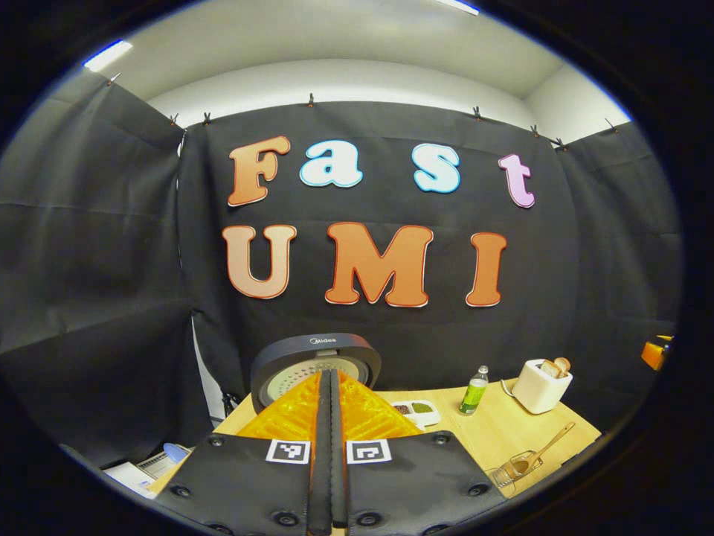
Q1. In this picture, how far from the camera is pixel (143, 391)?
A1. 0.475 meters.

Q2. Find the depth of pixel (430, 131).
A2. 0.755 meters.

Q3. Given 0.4 meters, is pixel (178, 348) nearer the camera than that? True or false?
A3. False.

Q4. How much farther from the camera is pixel (267, 144) than pixel (135, 295)?
A4. 0.260 meters.

Q5. How far does pixel (397, 135) lie from the point of view of this shot?
A5. 0.764 meters.

